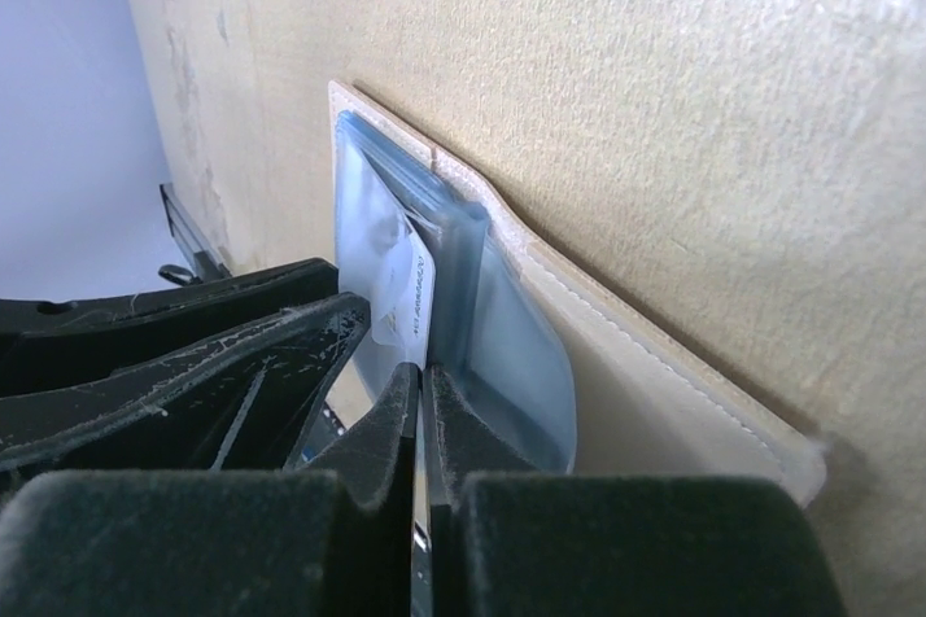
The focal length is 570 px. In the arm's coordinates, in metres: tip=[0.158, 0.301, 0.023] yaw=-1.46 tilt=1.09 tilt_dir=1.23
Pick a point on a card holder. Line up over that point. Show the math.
Card holder: at (669, 421)
Where the gripper would land: (420, 372)
Gap right in the picture ≈ 0.063 m
Gap up in the picture ≈ 0.021 m, ignoring height (the point only appears below the landing spot because of the viewpoint)
Picture right, in the arm's axes = (cos(yaw), sin(yaw)) = (cos(-1.46), sin(-1.46)) = (0.111, -0.994)
Picture up, in the arm's axes = (-sin(yaw), cos(yaw)) = (0.994, 0.111)
Move = gap right × picture right + gap up × picture up = 0.063 × (0.111, -0.994) + 0.021 × (0.994, 0.111) = (0.028, -0.060) m
Target = tip + move = (0.158, 0.301) + (0.028, -0.060) = (0.186, 0.241) m
Distance to move = √(0.028² + (-0.060)²) = 0.066 m
Lined up before moving (within 0.02 m)? 0.066 ≥ 0.02, so no
